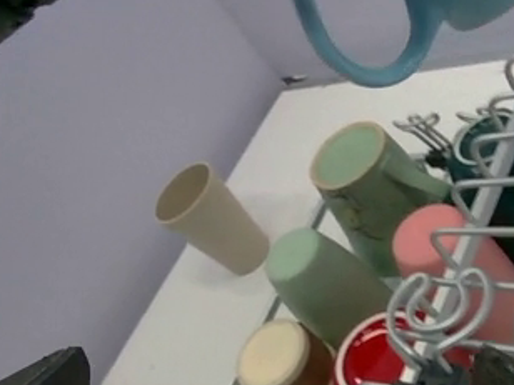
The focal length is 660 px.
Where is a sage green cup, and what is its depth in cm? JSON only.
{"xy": [366, 177], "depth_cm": 51.5}
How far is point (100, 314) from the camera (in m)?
0.893
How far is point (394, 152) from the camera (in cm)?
52.2
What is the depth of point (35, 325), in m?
0.834
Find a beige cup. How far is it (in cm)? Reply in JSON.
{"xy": [199, 209], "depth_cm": 70.9}
